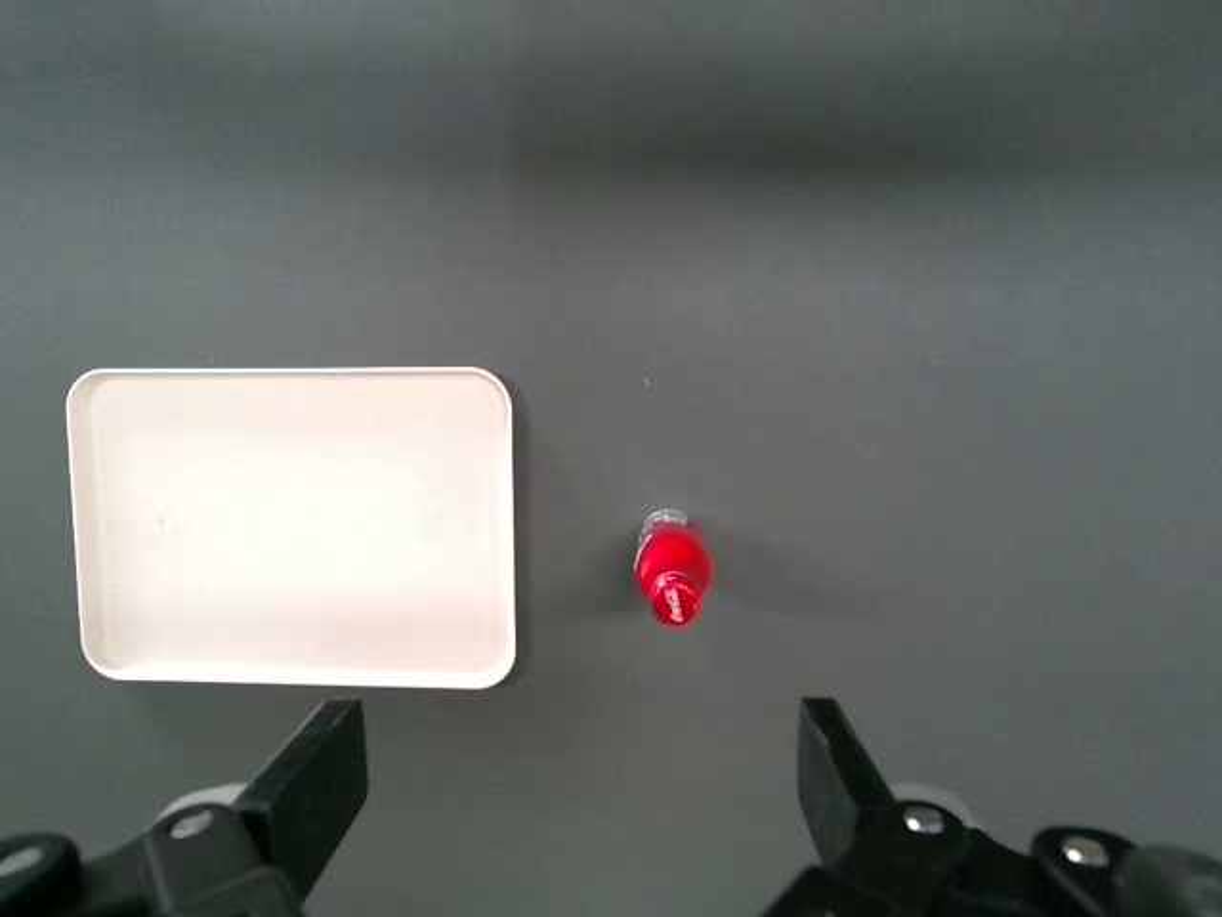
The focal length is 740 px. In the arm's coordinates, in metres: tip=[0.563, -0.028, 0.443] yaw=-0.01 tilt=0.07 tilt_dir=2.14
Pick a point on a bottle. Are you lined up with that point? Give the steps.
Bottle: at (673, 568)
Where the gripper would land: (633, 485)
Offset right in the picture ≈ 0.028 m
Offset up in the picture ≈ -0.035 m
Picture right, in the arm's axes = (cos(yaw), sin(yaw)) = (cos(-0.01), sin(-0.01)) = (1.000, -0.010)
Picture up, in the arm's axes = (-sin(yaw), cos(yaw)) = (0.010, 1.000)
Move = offset right * picture right + offset up * picture up = 0.028 * (1.000, -0.010) + (-0.035) * (0.010, 1.000) = (0.028, -0.035) m
New position = tip + move = (0.563, -0.028) + (0.028, -0.035) = (0.591, -0.063) m
Distance to move = sqrt(0.028^2 + (-0.035)^2) = 0.045 m
Lined up (within 0.02 m)? 0.045 >= 0.02, so no
